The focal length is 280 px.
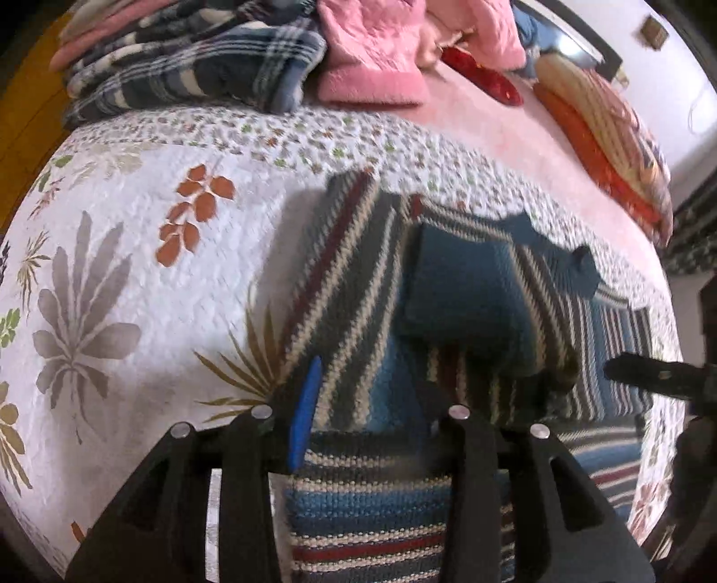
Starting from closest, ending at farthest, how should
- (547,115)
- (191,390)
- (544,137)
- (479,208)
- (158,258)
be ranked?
(191,390) → (158,258) → (479,208) → (544,137) → (547,115)

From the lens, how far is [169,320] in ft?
0.513

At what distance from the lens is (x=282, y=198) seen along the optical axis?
8.40 inches

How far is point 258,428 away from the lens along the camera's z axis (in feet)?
0.228

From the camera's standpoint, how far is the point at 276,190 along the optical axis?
0.214 m

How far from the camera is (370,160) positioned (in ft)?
0.825

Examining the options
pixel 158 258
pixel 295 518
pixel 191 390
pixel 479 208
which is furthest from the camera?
pixel 479 208

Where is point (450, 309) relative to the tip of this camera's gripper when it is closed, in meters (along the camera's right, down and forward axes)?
(0.061, -0.025, 0.048)

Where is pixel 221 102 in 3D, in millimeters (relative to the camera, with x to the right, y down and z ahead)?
(-163, -227, 235)

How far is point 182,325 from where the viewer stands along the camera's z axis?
0.519 ft

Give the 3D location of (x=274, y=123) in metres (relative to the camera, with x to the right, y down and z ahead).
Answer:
(-0.090, -0.181, 0.240)

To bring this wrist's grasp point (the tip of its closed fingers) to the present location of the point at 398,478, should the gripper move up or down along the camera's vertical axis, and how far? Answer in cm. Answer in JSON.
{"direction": "down", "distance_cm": 8.1}

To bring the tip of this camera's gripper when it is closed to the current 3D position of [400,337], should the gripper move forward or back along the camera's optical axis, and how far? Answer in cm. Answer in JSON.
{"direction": "forward", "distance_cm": 4.4}

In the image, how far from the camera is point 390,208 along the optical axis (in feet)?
0.687

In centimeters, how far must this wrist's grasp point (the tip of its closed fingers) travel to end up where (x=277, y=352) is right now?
6.9

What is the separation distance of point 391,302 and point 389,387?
5.5 cm

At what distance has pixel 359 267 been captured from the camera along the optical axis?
178 mm

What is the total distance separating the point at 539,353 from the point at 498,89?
66.7 centimetres

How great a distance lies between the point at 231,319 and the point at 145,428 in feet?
0.332

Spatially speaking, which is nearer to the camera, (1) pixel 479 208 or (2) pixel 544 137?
(1) pixel 479 208

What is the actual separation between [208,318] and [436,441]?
6.26 inches

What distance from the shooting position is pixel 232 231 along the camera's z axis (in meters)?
0.190

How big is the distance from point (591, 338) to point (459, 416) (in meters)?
0.282

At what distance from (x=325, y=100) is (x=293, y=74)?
6.6 cm

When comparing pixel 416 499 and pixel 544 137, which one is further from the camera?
pixel 544 137

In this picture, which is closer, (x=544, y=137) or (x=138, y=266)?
(x=138, y=266)

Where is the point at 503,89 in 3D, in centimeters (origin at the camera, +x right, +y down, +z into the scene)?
(35.7, -51.4, 47.5)
